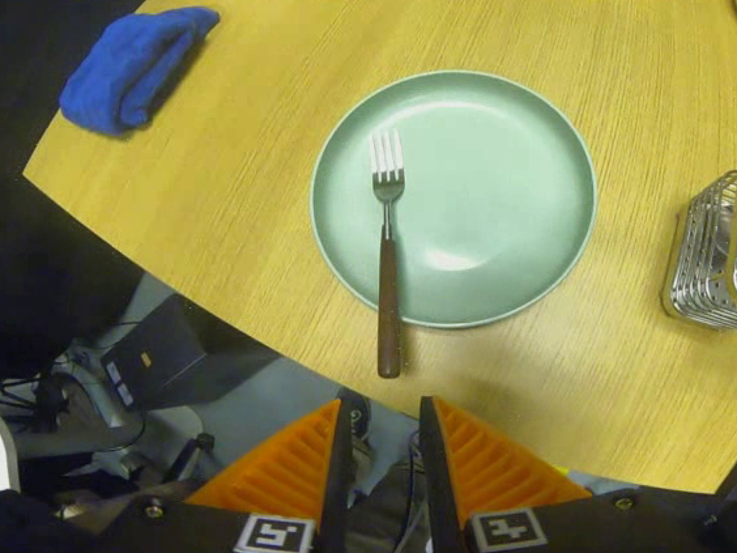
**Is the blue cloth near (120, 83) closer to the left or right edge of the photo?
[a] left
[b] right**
a

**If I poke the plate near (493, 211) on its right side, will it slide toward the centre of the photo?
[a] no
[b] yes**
b

